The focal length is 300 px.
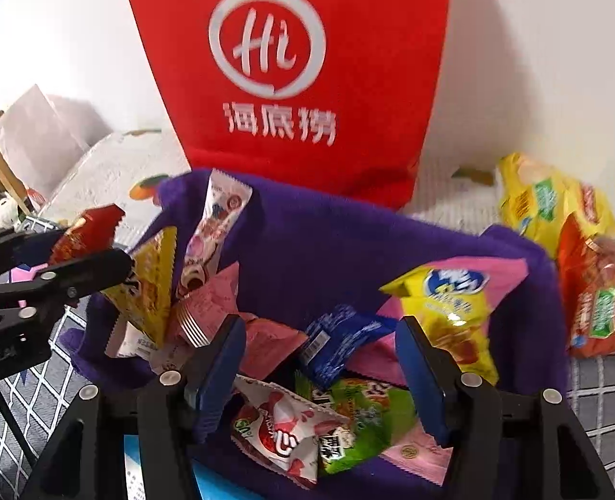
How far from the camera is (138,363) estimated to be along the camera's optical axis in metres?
0.180

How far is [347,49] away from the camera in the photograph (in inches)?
5.72

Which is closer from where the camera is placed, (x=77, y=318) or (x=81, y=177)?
(x=77, y=318)

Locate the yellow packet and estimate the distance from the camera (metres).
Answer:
(454, 307), 0.143 metres

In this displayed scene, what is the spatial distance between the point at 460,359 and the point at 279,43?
0.735 feet

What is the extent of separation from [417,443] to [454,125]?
30.8cm

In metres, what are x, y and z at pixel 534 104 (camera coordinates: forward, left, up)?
(0.219, -0.244, 0.157)

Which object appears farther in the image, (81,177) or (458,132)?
(81,177)

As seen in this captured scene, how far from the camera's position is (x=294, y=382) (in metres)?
0.175

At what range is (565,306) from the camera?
162mm

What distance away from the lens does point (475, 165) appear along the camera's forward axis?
30.7cm

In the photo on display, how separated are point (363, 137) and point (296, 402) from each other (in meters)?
0.176

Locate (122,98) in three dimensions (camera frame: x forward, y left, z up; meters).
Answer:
(0.359, 0.301, 0.240)

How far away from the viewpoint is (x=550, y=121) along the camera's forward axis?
224mm

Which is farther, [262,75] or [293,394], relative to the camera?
[262,75]

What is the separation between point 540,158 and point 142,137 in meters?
0.559

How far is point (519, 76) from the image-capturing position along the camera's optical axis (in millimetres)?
203

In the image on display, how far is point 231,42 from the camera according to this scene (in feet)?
0.520

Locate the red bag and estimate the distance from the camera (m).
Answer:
(286, 63), 0.163 m
